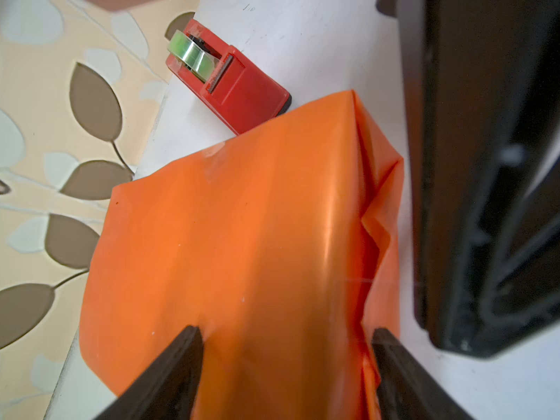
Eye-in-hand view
From the viewpoint of this photo, the red tape dispenser near column 229, row 86 is 19.2 cm away.
From the red tape dispenser near column 229, row 86 to the paper near column 244, row 236 it is 14.0 cm.
Relative to the camera, the paper near column 244, row 236 sits at a depth of 10.2 cm.
Measured from the camera, the point at column 219, row 330 is 9.4 cm away.
Seen from the camera, the point at column 316, row 64 lies at a depth of 22.1 cm.
The camera is separated from the point at column 39, row 64 by 36.3 cm.
Measured in 3D, the distance from the point at column 316, row 64 to the point at column 219, row 330 is 22.4 cm.
